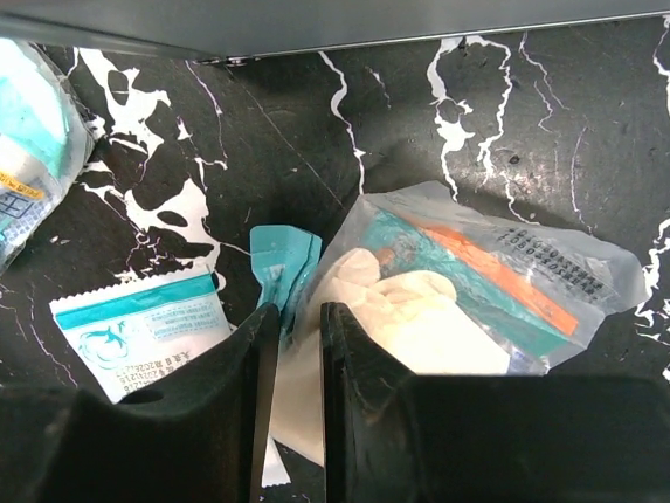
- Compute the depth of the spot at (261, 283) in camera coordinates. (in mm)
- 155 millimeters
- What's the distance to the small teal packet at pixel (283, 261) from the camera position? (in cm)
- 15 centimeters
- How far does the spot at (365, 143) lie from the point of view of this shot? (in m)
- 0.14 meters
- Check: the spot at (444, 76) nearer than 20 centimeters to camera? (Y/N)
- Y
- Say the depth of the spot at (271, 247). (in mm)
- 151 millimeters
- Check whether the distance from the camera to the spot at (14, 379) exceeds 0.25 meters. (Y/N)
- N
